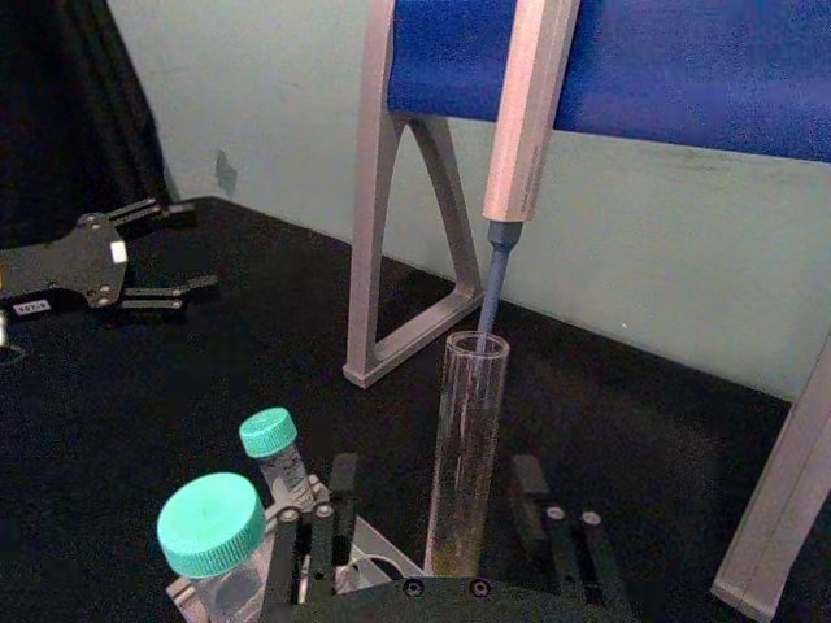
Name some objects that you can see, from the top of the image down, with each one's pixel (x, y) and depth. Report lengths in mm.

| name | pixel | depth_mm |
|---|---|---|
| white pipette | [542, 34] | 223 |
| gray stand with blue panel | [379, 131] | 332 |
| black curtain | [78, 136] | 848 |
| clear glass test tube | [475, 362] | 138 |

